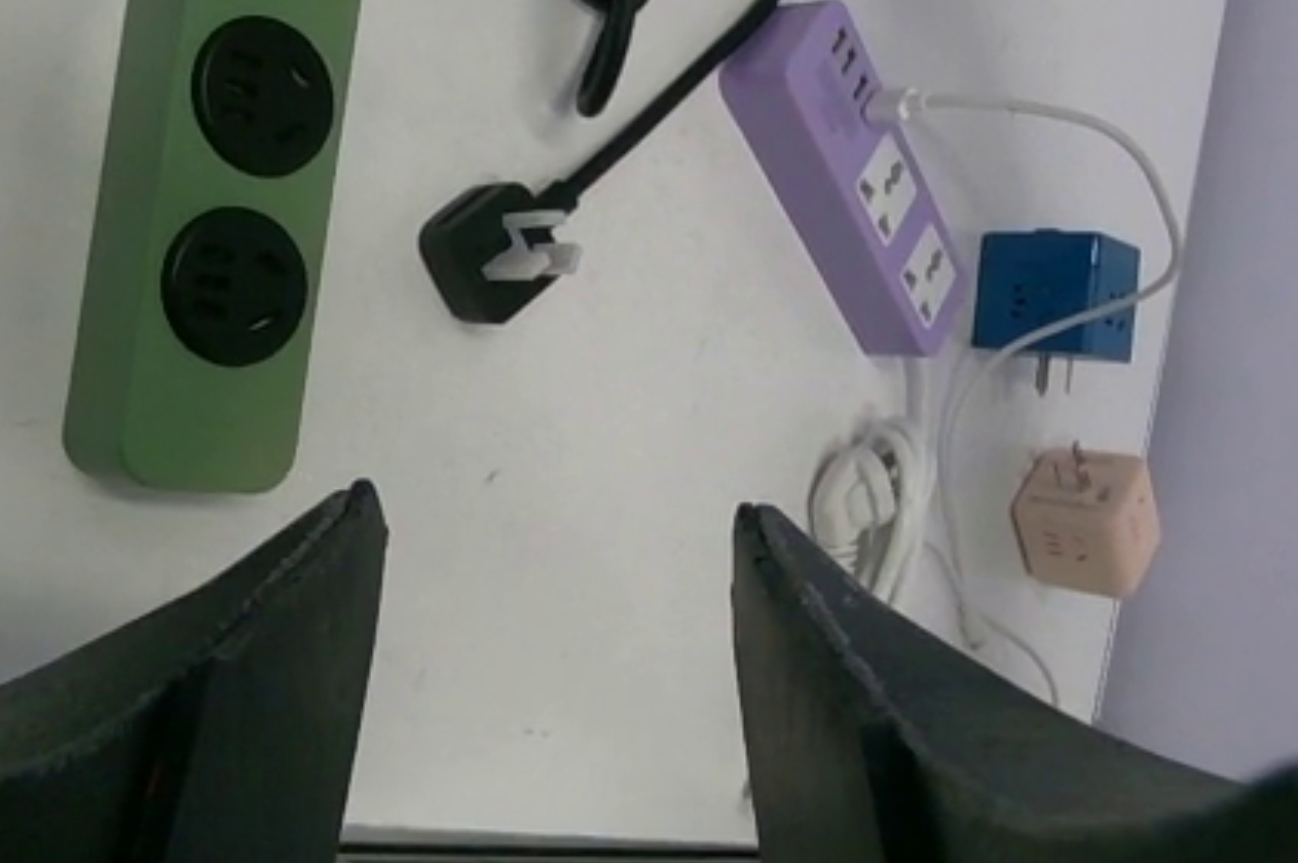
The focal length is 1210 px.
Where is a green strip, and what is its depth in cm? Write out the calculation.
Location: (183, 97)
Edges: (120, 38), (349, 72)
Size in the image = √((349 - 120)² + (72 - 38)²) = 232 px
Real size ≈ 5.3 cm
Depth = focal length × real size / size in the image = 1210 × 5.3 / 232 = 27.6 cm
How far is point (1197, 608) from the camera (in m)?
0.816
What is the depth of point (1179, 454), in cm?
85.4
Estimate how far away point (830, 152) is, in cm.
44.8
